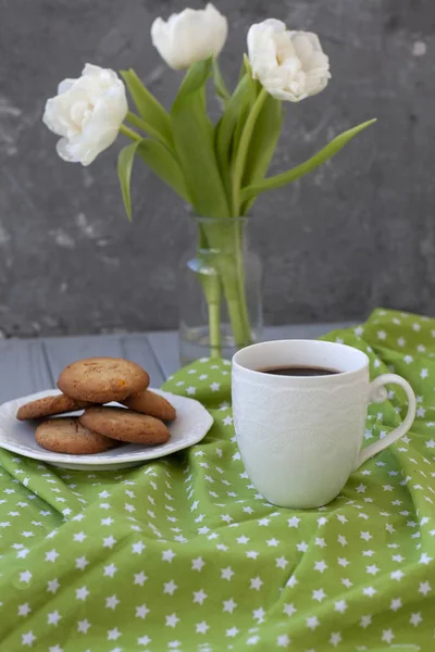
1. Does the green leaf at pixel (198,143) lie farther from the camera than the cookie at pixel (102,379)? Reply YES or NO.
YES.
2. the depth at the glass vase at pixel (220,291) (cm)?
127.8
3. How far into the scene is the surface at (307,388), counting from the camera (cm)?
94.8
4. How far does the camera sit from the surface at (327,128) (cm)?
156.8
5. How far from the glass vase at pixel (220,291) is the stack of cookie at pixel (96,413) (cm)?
27.1
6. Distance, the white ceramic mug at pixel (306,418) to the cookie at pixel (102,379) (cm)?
16.4
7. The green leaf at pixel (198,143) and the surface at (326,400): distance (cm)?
35.3
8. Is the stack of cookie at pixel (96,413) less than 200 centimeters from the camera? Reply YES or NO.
YES.
